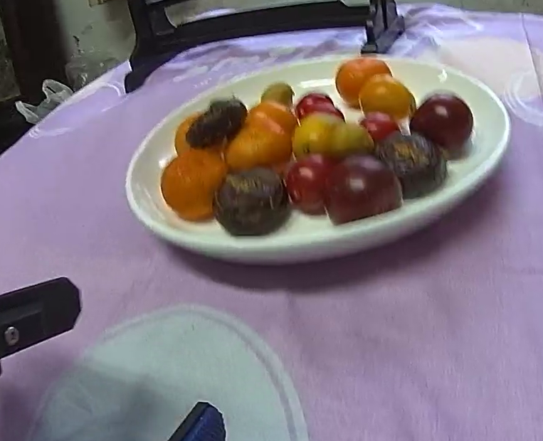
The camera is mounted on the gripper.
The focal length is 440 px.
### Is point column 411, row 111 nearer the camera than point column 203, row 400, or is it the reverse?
The closer one is point column 203, row 400.

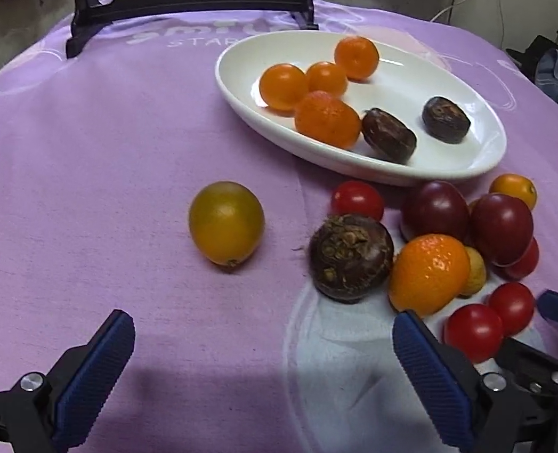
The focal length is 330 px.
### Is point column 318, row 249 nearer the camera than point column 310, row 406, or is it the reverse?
The closer one is point column 310, row 406.

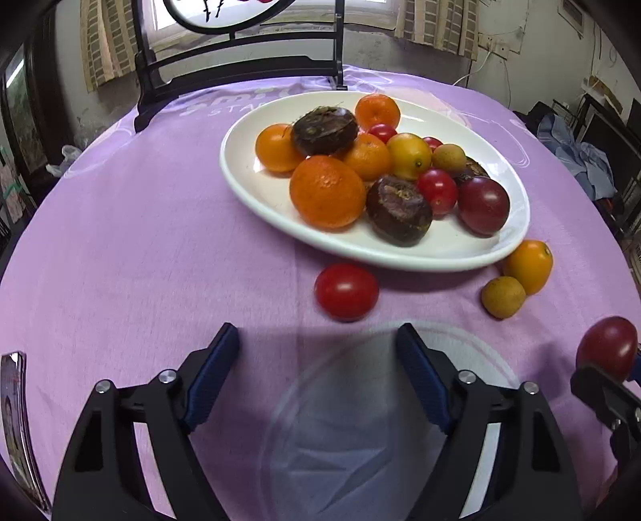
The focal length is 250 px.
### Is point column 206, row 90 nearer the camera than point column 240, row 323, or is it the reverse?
The closer one is point column 240, row 323.

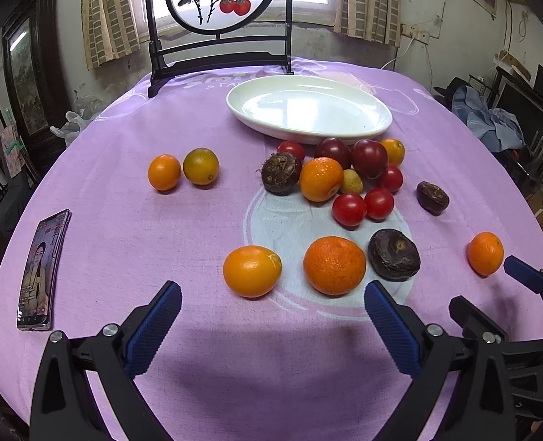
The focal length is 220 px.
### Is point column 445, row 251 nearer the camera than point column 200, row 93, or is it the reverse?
The closer one is point column 445, row 251.

